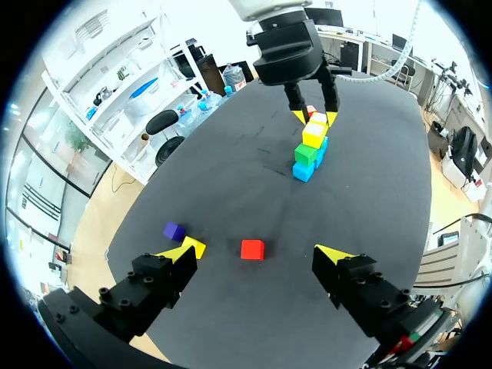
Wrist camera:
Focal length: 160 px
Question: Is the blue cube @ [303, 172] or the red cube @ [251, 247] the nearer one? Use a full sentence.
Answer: Between the blue cube @ [303, 172] and the red cube @ [251, 247], the one more in the foreground is the red cube.

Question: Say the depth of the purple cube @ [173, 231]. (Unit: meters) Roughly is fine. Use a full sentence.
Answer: From where the picture was taken, the purple cube @ [173, 231] is about 0.28 m away.

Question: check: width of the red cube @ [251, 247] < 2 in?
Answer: Yes.

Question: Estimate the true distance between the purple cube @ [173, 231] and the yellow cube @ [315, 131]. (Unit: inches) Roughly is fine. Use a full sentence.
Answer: Taking depth into account, the purple cube @ [173, 231] and the yellow cube @ [315, 131] are 12 in apart.

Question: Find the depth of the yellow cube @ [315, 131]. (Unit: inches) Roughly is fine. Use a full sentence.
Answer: The camera is separated from the yellow cube @ [315, 131] by 9 in.

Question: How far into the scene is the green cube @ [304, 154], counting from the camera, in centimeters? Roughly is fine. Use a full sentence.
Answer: From the lens, the green cube @ [304, 154] is about 26 cm away.

